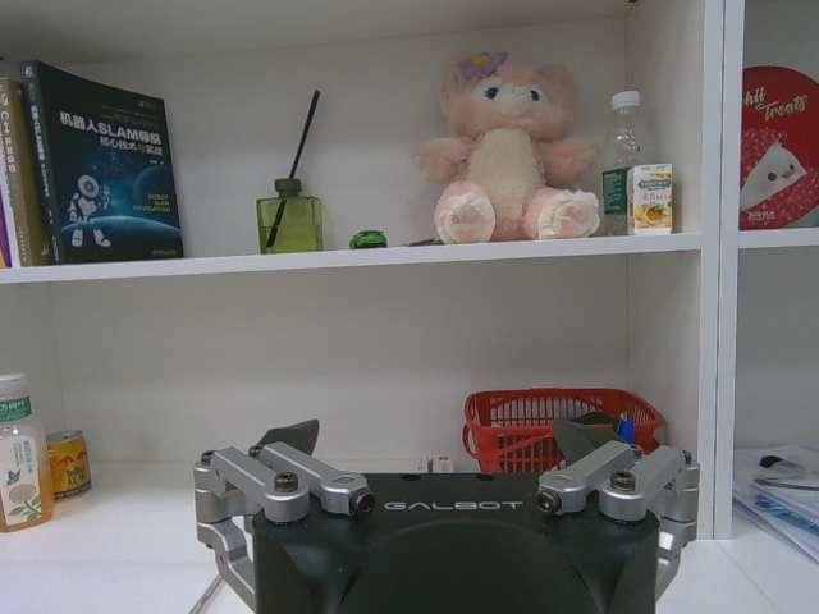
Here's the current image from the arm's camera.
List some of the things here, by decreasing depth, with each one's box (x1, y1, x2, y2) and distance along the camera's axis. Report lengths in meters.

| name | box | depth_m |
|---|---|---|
| green glass bottle | [257, 178, 324, 253] | 0.776 |
| green bottle cap | [274, 178, 302, 194] | 0.764 |
| yellow can | [46, 430, 91, 499] | 0.744 |
| dark blue book | [22, 61, 183, 264] | 0.706 |
| red snack package | [740, 67, 819, 230] | 0.667 |
| clear plastic bottle | [0, 374, 54, 532] | 0.663 |
| pink plush toy | [416, 54, 600, 243] | 0.652 |
| brown book | [0, 78, 54, 266] | 0.646 |
| red plastic basket | [463, 389, 665, 473] | 0.629 |
| clear plastic bottle | [598, 91, 654, 235] | 0.618 |
| small juice carton | [627, 164, 673, 235] | 0.570 |

